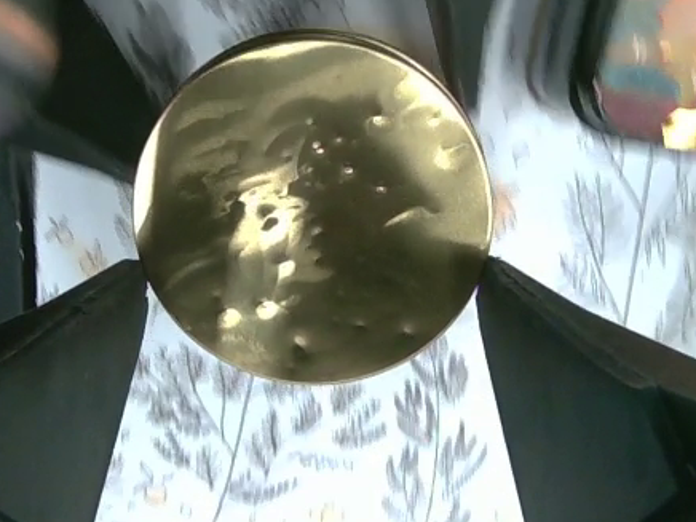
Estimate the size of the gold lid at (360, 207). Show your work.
Physical span ≈ 7.9 cm
Edge pixels: (134, 207), (490, 207)
Apparent span = 490 − 134 = 356 px
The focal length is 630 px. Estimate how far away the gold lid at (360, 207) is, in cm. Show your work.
Distance = focal length × physical span / apparent span = 630 × 7.9 / 356 = 14.0 cm
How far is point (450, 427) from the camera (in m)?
0.228
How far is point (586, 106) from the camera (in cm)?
14.7
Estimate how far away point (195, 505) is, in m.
0.244
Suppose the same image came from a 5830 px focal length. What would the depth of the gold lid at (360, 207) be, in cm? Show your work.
Distance = focal length × physical span / apparent span = 5830 × 7.9 / 356 = 129.4 cm
